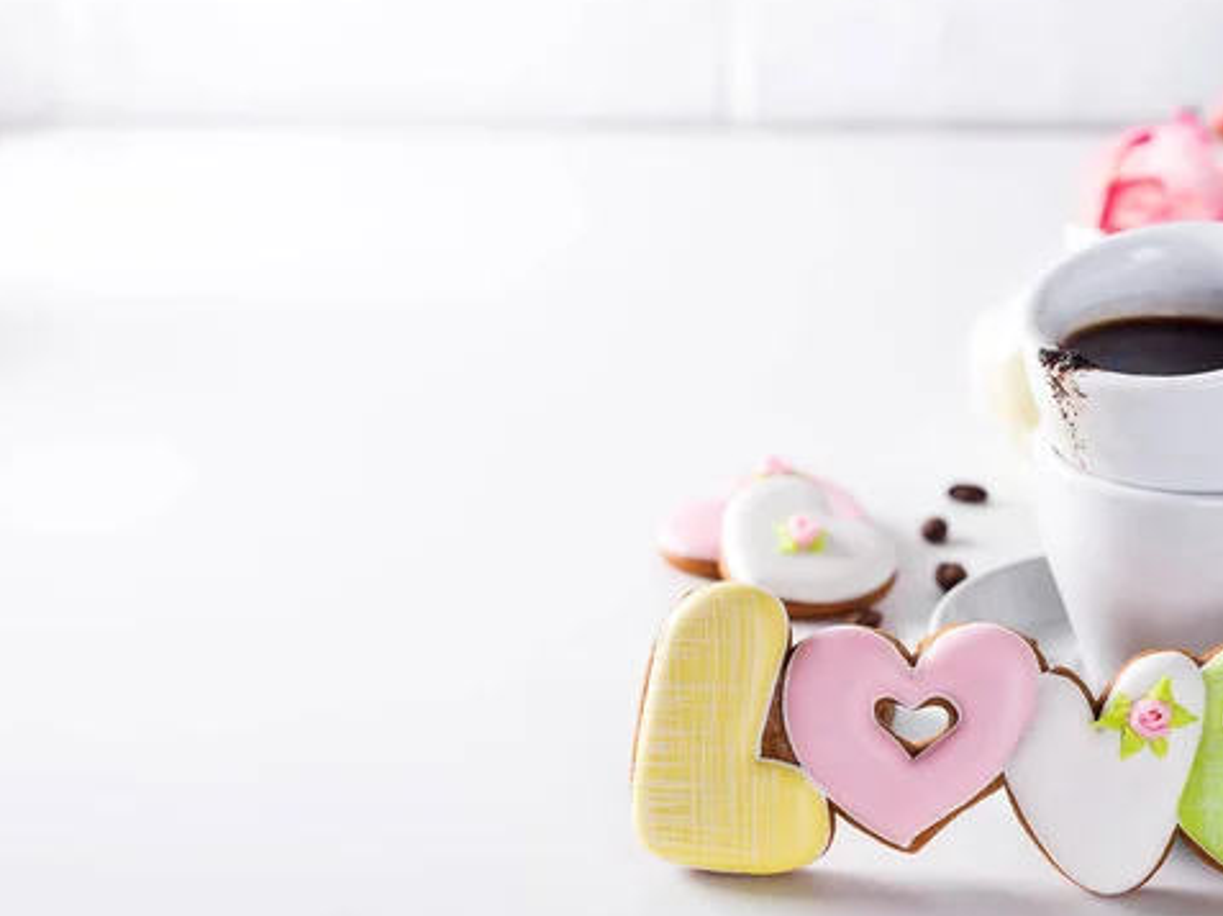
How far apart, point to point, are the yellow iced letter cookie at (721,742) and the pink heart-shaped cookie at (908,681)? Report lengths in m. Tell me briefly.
~0.045 m
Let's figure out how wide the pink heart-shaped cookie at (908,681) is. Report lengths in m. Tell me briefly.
The pink heart-shaped cookie at (908,681): about 0.055 m.
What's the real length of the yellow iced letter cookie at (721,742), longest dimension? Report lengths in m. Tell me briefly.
Around 0.064 m long.
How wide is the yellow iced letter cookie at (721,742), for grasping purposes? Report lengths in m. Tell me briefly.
I'd put it at 0.039 m.
